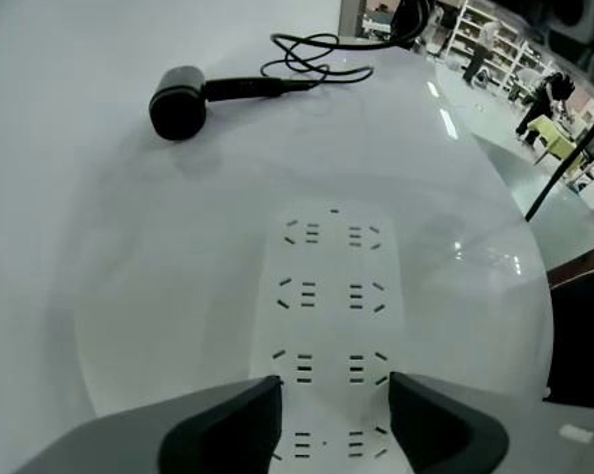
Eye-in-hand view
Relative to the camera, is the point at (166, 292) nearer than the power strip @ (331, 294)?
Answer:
No.
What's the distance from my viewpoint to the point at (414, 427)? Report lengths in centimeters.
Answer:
4.9 centimeters.
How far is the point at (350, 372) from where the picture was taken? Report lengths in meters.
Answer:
0.086 meters.
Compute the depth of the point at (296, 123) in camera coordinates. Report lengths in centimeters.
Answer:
25.5 centimeters.
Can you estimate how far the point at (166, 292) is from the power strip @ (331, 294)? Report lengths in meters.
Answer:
0.132 meters.
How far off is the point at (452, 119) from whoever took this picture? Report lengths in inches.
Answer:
11.1 inches.
